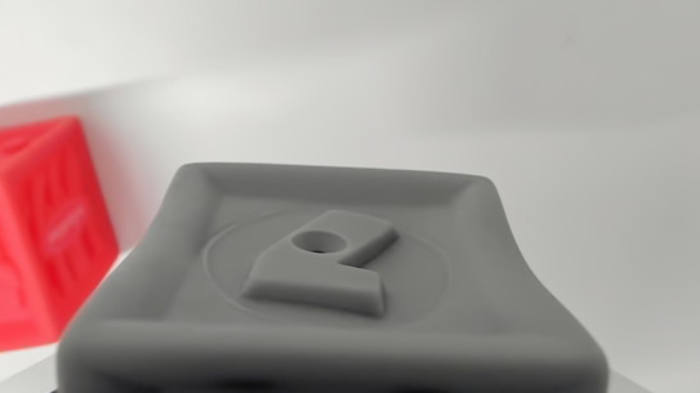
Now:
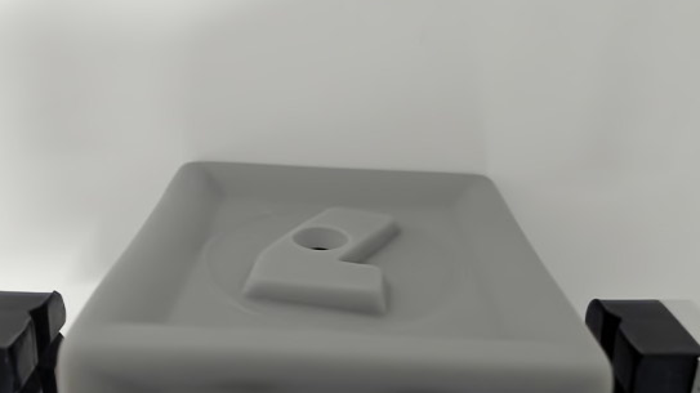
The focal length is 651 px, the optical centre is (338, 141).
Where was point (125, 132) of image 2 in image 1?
out of view
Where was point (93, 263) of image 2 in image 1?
[413, 49]
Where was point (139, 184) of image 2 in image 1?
[450, 6]
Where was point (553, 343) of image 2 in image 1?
moved
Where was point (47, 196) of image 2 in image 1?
[398, 7]
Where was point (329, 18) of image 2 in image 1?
out of view
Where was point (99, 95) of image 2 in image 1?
out of view
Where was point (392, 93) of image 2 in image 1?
out of view
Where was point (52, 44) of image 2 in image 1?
out of view
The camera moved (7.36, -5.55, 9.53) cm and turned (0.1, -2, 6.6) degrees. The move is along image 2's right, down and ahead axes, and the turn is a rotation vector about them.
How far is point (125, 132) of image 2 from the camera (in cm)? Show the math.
Same point in image 1: out of view, so can't triangulate
Estimated depth ~ 11.3 cm
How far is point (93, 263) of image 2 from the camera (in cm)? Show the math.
Same point in image 1: (413, 49)
Lens distortion: small
Corrected for the turn = (413, 49) rotated by (-0.1, 2, -6.6) degrees = (425, 40)
Disparity in x = 425 - 93 = 332 px
Pixels from centre = 425 - 338 = 87 px
Depth = (focal length * move right - pixels from centre * move ahead) / disparity = (651 * 7.36 - 87 * 9.53) / 332 = (4791.36 - 829.11) / 332 = 3962.25 / 332 = 11.9 cm
